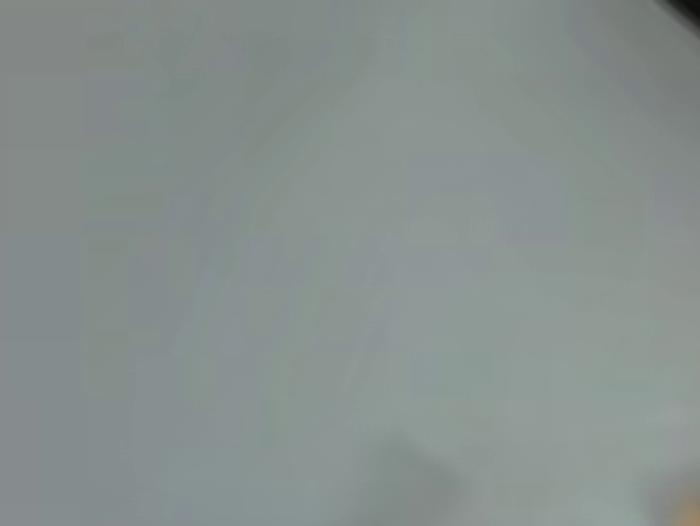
Where along the depth axis is the point at 693,266, counting from the camera? A rough figure will do.

28 centimetres

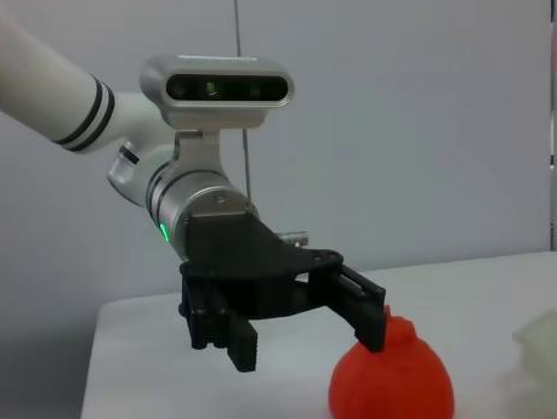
Where along the depth axis is the point at 426,312, counting from the camera? A rough figure will do.

76 centimetres

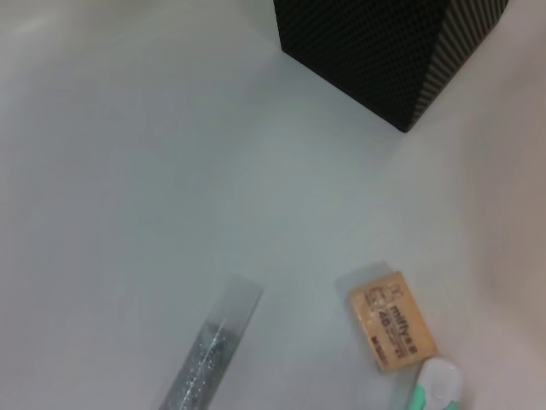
Where along the depth axis is the point at 26,259, counting from the camera? A rough figure will do.

22 centimetres

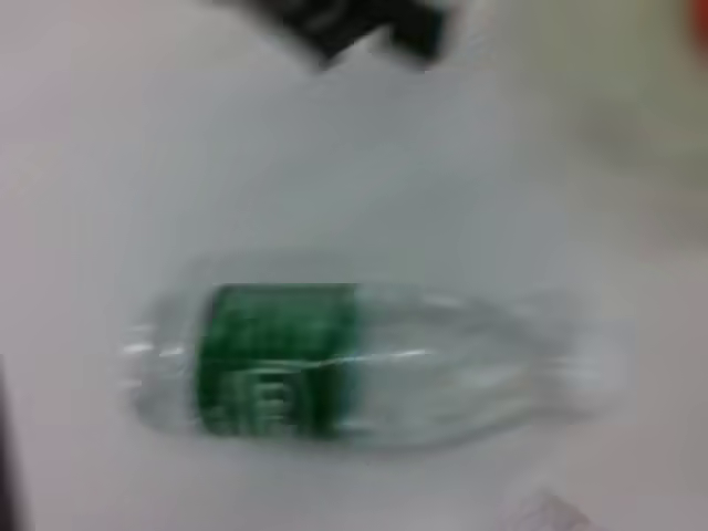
Where along the depth axis is the point at 415,148, counting from the camera? A rough figure will do.

31 centimetres

